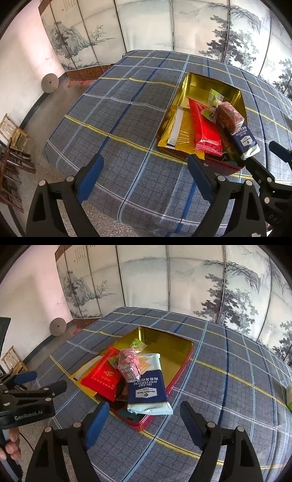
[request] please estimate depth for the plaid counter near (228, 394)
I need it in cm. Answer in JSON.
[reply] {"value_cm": 20.1}
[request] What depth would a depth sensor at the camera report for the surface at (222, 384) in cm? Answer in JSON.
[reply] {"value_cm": 22.2}
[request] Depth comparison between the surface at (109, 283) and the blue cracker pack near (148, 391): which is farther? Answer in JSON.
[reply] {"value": "surface at (109, 283)"}
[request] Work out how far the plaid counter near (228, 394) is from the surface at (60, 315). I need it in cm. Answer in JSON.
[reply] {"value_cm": 329.9}
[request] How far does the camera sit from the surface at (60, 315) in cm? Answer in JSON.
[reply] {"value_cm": 202.2}
